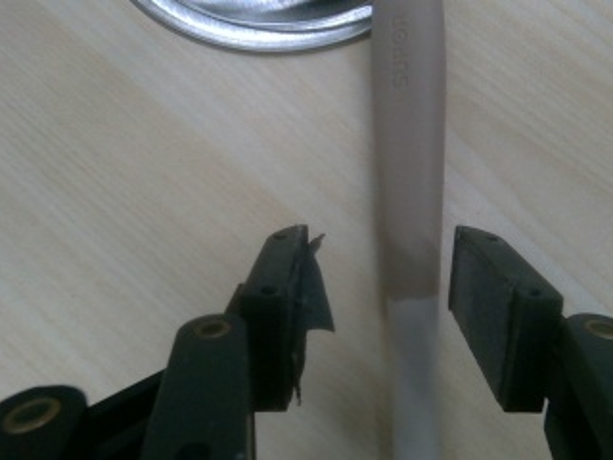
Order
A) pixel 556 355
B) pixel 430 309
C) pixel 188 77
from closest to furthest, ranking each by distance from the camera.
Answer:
pixel 556 355
pixel 430 309
pixel 188 77

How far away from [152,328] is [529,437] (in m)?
0.13

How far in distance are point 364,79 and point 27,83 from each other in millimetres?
119

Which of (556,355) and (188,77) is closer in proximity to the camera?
(556,355)

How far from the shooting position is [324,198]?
0.14 meters

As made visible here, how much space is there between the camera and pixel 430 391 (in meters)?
0.13

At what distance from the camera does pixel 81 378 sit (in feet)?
0.47

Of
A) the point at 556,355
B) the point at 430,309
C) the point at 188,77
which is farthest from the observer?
the point at 188,77

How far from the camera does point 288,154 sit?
0.14 metres

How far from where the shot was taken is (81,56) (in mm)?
154

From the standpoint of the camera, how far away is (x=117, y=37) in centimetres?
15.3

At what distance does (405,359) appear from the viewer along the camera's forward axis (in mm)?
127

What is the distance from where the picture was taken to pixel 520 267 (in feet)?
0.25

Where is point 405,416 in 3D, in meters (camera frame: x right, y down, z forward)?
(0.031, 0.058, 0.126)

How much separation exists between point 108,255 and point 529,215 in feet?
0.47

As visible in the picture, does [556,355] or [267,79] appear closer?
[556,355]

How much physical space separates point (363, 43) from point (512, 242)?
8.5 centimetres

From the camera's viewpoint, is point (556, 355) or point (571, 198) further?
point (571, 198)

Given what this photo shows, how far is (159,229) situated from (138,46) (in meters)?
0.07

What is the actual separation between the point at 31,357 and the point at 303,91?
0.418 ft

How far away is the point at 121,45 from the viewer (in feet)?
0.50

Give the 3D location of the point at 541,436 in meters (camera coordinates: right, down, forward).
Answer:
(0.074, 0.065, 0.124)

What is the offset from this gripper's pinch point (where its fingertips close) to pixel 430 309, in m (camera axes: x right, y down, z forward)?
(0.020, 0.016, 0.016)

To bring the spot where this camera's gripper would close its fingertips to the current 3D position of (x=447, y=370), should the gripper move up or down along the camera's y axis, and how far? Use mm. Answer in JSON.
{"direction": "down", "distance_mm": 37}

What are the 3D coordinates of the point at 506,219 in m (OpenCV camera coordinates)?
(0.067, -0.004, 0.133)

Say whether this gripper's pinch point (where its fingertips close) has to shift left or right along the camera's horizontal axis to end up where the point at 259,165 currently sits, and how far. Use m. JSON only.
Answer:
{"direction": "left", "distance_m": 0.034}

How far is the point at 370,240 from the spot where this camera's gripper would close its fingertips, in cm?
2.6
